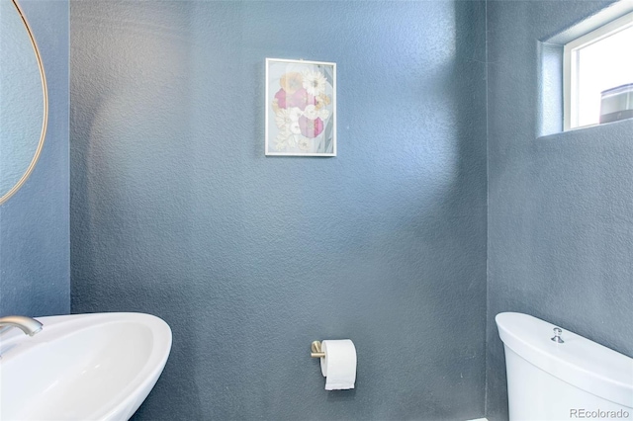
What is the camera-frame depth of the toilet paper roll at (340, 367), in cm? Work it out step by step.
Edge pixels: (338, 339), (338, 389)
Real size parallel to the image plane ≈ 20.3 cm
Apparent size = 389 - 339 = 50 px
Focal length ≈ 300 px
Depth = focal length × real size / apparent size = 300 × 20.3 / 50 = 121.8 cm
